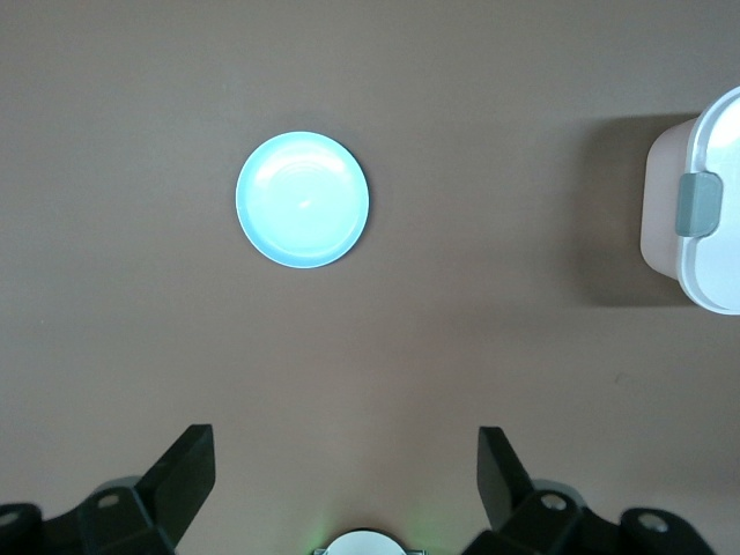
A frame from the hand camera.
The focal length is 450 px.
<question>Camera distance of the blue plate? No need to be exact. Answer in a sentence.</question>
<answer>It's roughly 25 inches from the lens.</answer>
<question>the blue plate, width
No need to be exact. Tell me briefly.</question>
<answer>About 7 inches across.</answer>
